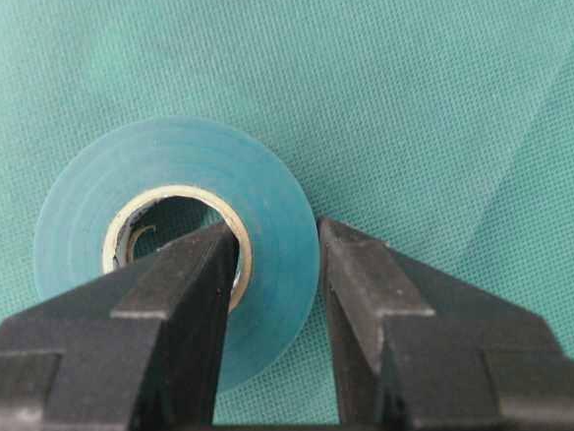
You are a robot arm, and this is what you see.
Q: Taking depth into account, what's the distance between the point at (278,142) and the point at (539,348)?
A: 112 mm
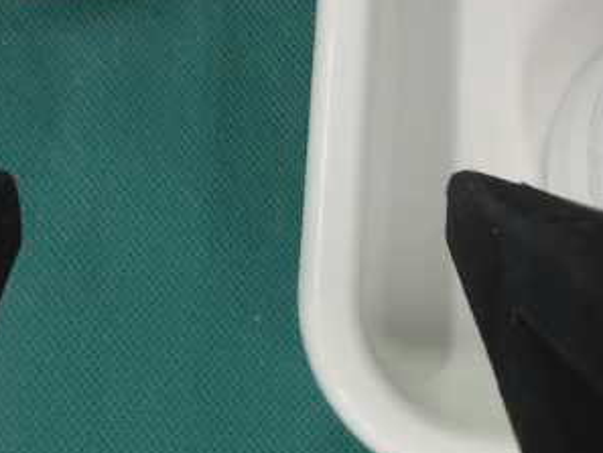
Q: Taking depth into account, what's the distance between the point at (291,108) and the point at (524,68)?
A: 53 mm
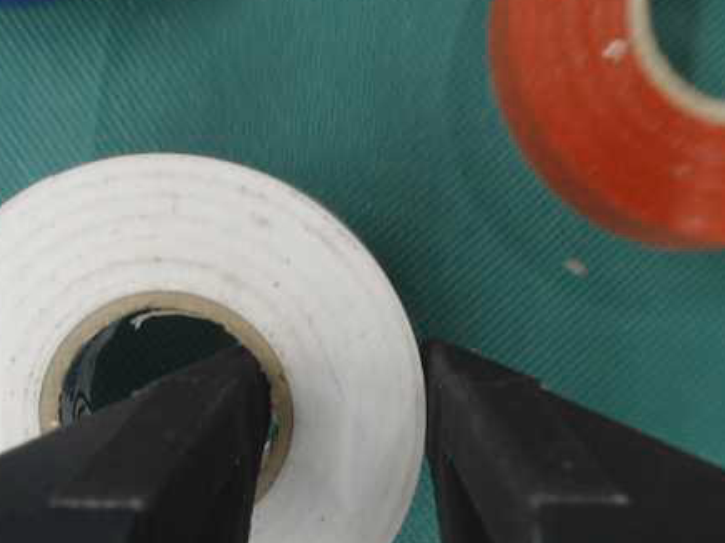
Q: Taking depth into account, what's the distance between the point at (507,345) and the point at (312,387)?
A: 53 mm
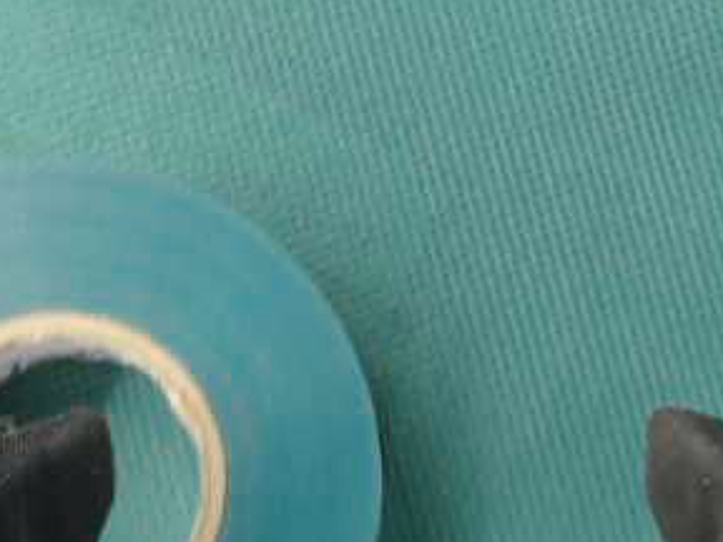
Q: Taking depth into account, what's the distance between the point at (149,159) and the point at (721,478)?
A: 97 mm
